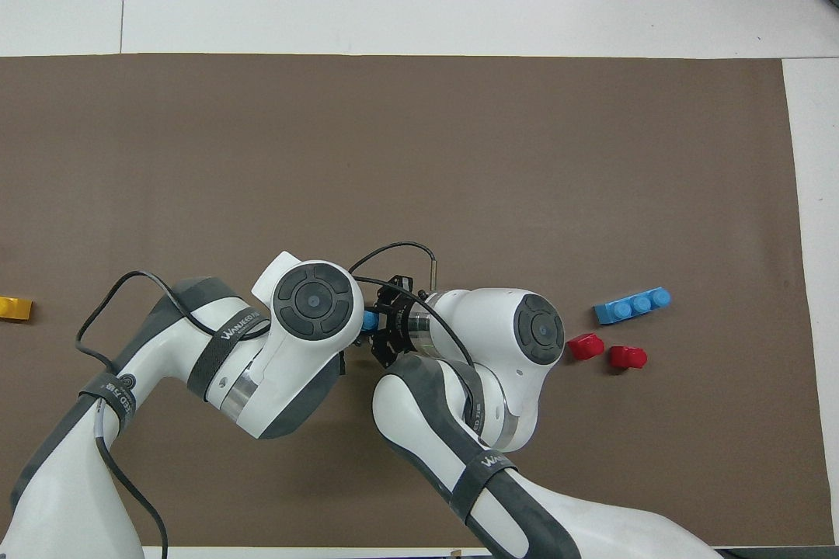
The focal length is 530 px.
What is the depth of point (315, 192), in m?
0.879
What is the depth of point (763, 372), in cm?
84.4
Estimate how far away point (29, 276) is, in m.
0.853
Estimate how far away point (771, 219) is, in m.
0.872
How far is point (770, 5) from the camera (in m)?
0.916
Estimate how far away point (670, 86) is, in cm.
89.1
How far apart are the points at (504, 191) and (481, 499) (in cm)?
57.4
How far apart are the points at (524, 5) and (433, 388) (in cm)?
74.4
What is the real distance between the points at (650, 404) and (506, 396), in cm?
44.9
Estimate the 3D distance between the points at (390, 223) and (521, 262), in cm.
22.1
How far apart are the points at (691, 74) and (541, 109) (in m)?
0.263
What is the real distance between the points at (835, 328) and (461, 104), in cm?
69.4
